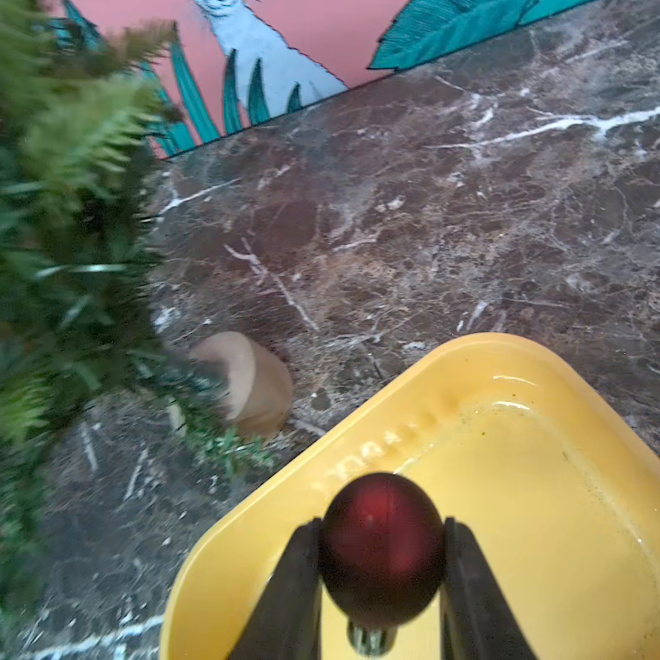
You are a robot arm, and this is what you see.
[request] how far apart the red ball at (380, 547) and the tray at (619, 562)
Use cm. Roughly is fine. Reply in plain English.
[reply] I'd say 18 centimeters.
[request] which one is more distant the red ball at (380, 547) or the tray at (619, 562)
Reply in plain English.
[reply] The tray is the farther one.
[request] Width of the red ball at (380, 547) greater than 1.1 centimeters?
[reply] Yes.
